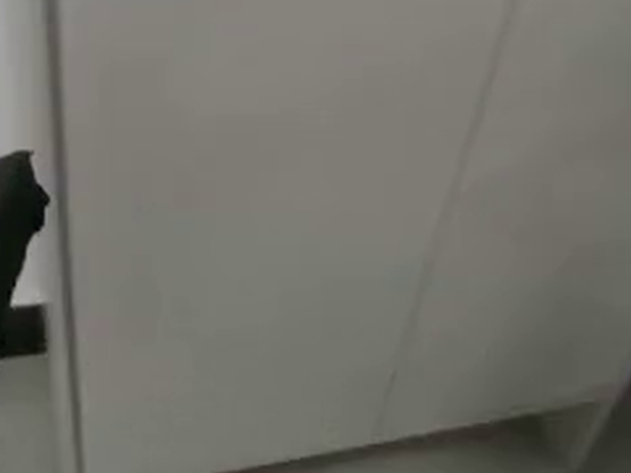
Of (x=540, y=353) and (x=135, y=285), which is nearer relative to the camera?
(x=135, y=285)

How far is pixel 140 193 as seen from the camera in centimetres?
52.0

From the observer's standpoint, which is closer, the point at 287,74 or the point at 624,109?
the point at 287,74

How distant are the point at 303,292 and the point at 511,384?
0.995ft

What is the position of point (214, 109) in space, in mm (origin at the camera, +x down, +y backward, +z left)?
(-74, -498, 60)

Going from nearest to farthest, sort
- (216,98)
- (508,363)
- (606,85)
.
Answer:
(216,98)
(606,85)
(508,363)

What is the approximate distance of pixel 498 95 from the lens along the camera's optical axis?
57.0cm

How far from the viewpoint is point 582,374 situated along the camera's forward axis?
0.87 meters

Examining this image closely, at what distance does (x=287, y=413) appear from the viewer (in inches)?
28.89

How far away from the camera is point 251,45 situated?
1.569 feet

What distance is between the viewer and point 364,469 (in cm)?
90.9

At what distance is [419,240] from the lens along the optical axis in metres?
0.64

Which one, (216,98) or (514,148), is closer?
(216,98)

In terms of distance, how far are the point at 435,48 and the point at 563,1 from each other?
0.292 ft

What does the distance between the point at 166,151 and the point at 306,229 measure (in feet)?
0.41

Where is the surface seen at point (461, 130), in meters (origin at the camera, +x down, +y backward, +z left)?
(-0.072, -0.579, -0.096)

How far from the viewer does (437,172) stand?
0.60 metres

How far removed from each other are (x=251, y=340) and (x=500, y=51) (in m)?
0.28

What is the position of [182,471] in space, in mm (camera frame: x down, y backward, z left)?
(204, -746, 117)

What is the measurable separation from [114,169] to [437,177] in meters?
0.23

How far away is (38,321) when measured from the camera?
91.1 cm

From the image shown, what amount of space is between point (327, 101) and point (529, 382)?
443mm

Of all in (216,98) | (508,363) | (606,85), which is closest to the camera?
(216,98)
